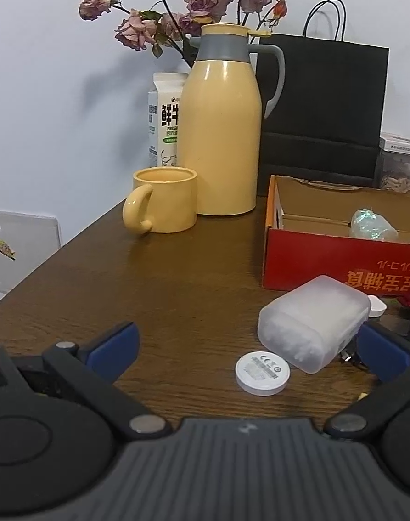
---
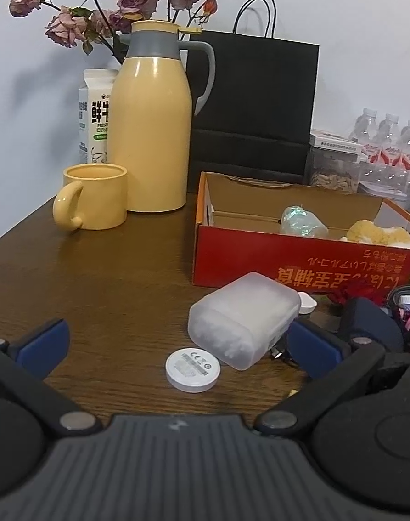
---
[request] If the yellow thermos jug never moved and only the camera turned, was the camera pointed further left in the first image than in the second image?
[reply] yes
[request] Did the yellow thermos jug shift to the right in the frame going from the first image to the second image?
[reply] no
